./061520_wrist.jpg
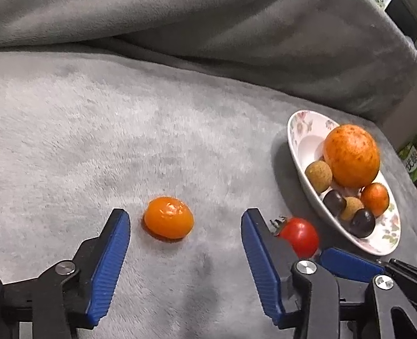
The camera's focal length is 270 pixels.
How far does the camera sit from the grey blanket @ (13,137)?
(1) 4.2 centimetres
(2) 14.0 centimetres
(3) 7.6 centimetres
2
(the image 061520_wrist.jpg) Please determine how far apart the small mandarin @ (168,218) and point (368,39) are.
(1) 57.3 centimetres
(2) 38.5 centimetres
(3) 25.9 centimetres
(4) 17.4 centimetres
2
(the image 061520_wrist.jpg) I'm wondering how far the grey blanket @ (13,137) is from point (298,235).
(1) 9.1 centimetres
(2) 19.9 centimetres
2
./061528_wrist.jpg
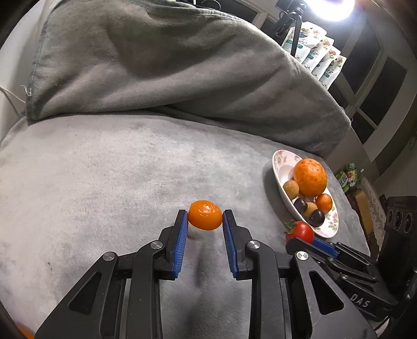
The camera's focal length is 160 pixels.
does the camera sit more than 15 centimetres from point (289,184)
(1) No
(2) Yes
2
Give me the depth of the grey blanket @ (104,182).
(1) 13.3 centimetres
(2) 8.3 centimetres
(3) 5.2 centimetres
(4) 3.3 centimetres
1
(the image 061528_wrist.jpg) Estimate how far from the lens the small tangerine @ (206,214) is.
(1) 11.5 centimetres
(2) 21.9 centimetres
1
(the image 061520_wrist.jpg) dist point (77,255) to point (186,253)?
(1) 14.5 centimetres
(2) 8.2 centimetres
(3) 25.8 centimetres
2
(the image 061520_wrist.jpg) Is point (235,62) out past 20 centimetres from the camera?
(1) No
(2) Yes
2
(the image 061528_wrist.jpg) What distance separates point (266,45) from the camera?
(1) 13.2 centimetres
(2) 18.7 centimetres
2
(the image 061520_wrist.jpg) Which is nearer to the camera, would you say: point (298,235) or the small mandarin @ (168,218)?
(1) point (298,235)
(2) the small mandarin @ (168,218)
2
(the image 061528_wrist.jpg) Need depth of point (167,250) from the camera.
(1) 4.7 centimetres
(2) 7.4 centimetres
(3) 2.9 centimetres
2
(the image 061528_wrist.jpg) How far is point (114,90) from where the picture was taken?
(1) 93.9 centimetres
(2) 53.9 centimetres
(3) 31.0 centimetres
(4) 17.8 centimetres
4
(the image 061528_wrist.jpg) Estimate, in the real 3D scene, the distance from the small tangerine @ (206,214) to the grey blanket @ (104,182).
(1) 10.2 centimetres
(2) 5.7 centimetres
1
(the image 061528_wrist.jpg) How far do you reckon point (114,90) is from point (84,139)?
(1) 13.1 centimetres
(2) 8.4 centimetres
2
